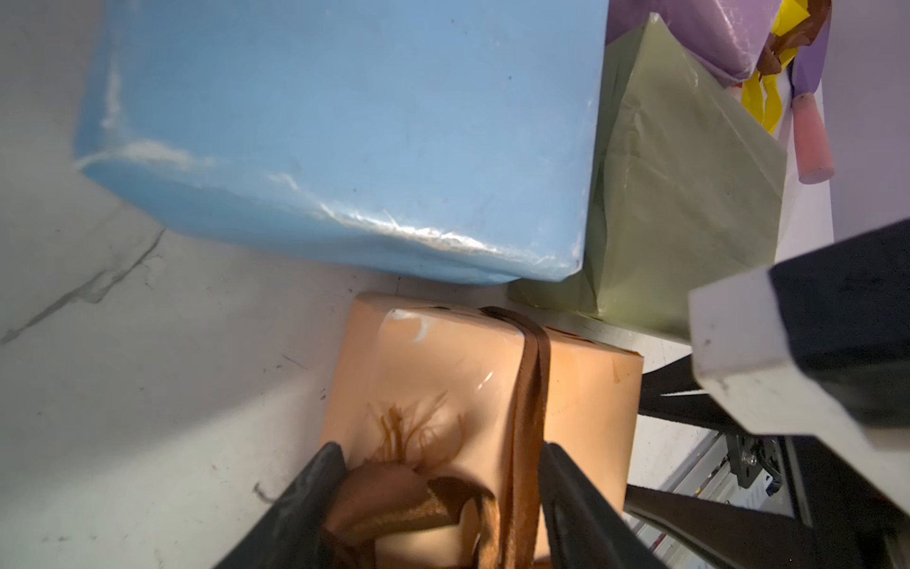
[request] What is the projected distance from the fingertips to the peach box seen at <444, 354> along the approach direction? Use a full sentence.
[reply] Along where the gripper points, the separation between its tips and the peach box seen at <444, 354> is 0.9 cm.
[request] Measure the gap from the fingertips to the light blue box seen at <344, 124>. Use a full sentence.
[reply] The gap between the jaw tips and the light blue box seen at <344, 124> is about 9.0 cm.
[request] The brown bow seen at <389, 491> closer than 1 cm to the fingertips?
[reply] No
[request] Which direction and how far sideways to align the fingertips with the peach box seen at <444, 354>? Use a full sentence.
[reply] Taken left-right from the claw, the peach box seen at <444, 354> is located 0.1 cm to the left.
[request] on the wrist cam picture how far up or down is the peach box seen at <444, 354> from where the fingers aim
Use a full sentence.
[reply] Viewed through the wrist-mounted camera, the peach box seen at <444, 354> is displaced vertically from the gripper's boresight by 3.0 cm up.
